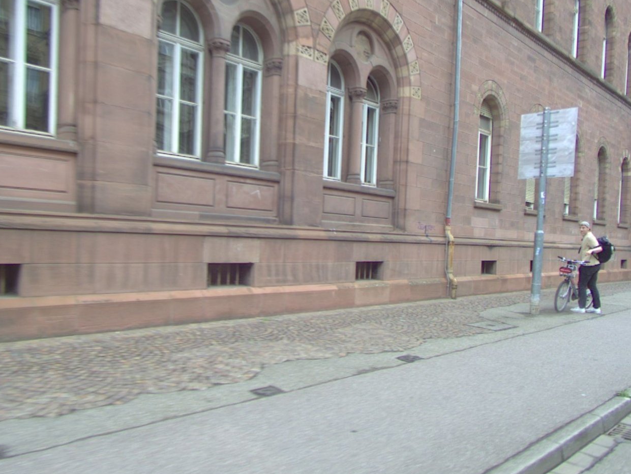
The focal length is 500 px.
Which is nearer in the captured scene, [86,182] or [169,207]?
[86,182]

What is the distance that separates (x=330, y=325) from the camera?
753 cm

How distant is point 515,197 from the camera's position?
15.2 m

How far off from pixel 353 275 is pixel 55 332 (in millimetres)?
5625

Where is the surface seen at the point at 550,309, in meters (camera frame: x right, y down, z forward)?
(4.81, 1.45, 11.01)

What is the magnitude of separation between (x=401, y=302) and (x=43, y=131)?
731 centimetres

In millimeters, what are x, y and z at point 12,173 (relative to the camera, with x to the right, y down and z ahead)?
(-3600, -735, 5672)

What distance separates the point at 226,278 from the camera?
26.2 ft

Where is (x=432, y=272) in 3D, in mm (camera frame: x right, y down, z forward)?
(2623, 778, 11853)

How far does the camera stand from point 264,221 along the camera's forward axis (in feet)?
28.0

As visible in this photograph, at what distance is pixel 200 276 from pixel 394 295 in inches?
190

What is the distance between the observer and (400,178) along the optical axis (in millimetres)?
11268

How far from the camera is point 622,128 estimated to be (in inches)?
871

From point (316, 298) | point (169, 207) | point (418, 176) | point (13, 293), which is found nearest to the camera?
point (13, 293)

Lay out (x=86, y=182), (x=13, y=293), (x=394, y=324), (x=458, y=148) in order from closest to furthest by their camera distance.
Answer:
(x=13, y=293)
(x=86, y=182)
(x=394, y=324)
(x=458, y=148)

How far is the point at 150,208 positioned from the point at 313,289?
129 inches

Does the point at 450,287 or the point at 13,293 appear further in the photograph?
the point at 450,287

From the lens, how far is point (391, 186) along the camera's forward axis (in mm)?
11261

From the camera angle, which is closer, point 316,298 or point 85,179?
point 85,179

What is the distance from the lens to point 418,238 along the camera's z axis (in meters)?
11.4

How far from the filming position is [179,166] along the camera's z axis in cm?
728

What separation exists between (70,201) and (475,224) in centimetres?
1029

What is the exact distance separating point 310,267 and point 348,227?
128cm
